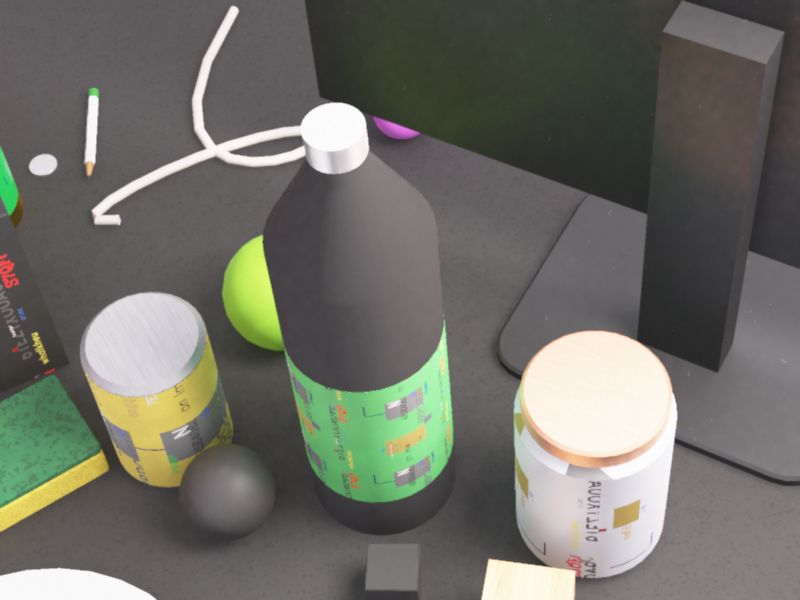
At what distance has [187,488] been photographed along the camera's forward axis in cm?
94.3

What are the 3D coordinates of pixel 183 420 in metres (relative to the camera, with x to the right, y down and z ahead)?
(-0.127, 0.071, 0.944)

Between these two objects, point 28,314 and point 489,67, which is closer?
point 489,67

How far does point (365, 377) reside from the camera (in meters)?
0.834

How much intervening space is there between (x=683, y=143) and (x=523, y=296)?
0.218m

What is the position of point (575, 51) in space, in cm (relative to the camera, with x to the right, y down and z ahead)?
(9.7, -13.8, 89.6)

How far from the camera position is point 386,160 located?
1.150 meters

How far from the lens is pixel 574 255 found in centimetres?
107.4

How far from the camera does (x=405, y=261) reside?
78.5 centimetres

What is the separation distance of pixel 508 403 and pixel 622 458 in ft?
0.612

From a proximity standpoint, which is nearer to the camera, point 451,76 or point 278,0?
point 451,76

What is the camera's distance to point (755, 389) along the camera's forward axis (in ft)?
3.282

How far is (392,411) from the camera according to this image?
0.864 metres

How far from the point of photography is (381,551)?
0.928 m

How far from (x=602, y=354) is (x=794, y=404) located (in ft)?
0.602

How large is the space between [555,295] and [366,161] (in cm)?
32.6

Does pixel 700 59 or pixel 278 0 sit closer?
pixel 700 59
